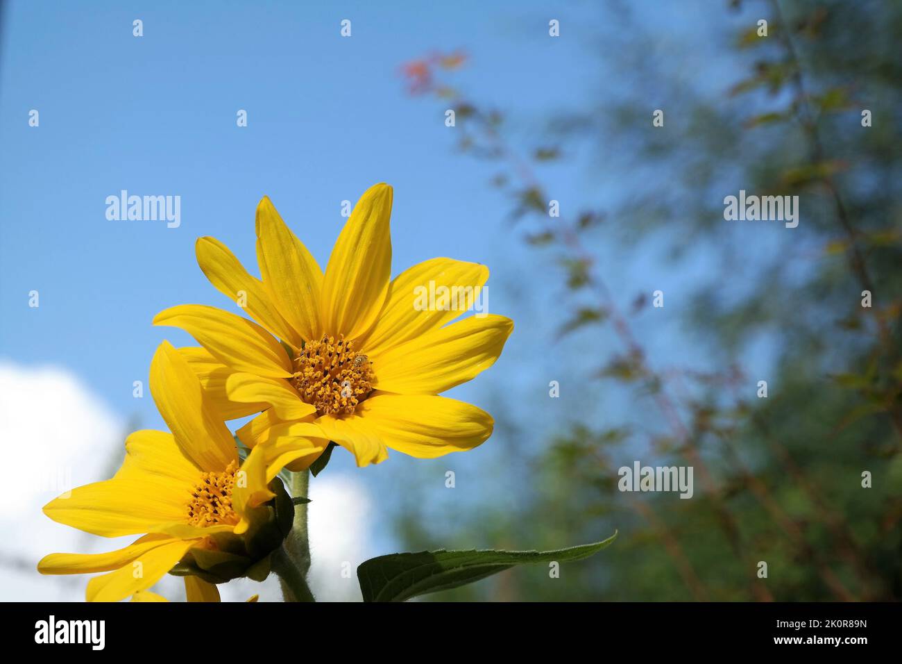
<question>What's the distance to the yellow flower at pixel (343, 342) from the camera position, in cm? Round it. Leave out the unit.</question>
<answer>29</answer>
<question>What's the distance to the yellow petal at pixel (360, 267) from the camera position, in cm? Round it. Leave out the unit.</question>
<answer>29</answer>
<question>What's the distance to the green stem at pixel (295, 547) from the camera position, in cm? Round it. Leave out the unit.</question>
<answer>27</answer>
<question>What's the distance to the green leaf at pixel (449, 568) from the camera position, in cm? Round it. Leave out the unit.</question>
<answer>27</answer>
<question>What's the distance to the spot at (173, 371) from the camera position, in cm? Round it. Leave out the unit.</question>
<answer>26</answer>
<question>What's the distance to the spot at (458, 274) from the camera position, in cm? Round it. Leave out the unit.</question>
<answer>29</answer>
